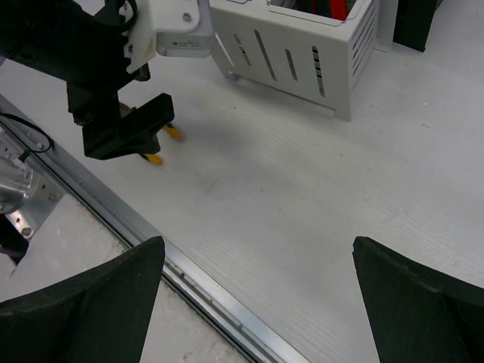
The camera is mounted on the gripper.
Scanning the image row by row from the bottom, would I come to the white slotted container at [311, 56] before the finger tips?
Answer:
No.
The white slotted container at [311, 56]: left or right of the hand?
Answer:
Relative to the end effector, the white slotted container falls on the right.
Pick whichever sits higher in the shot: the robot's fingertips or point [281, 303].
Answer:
In the shot, the robot's fingertips appear higher than point [281, 303].
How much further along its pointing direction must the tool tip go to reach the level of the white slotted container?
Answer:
Along the tool axis, the white slotted container sits beyond the tool tip by 205 millimetres.
